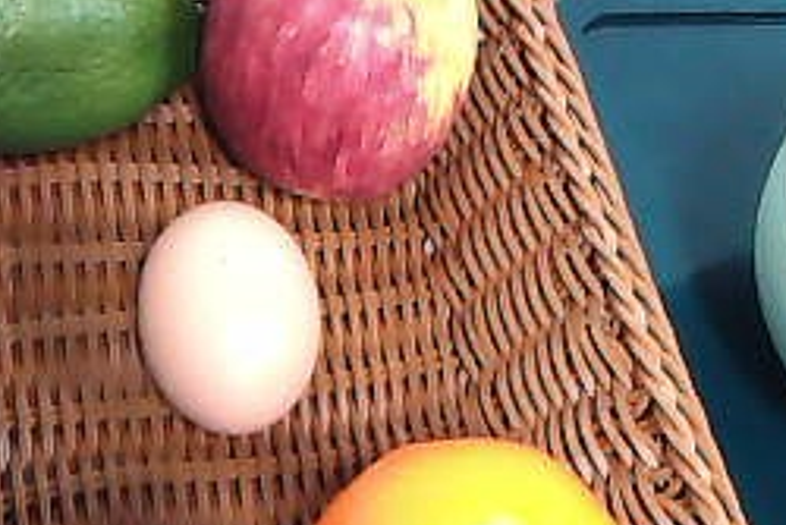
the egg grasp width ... 4 cm
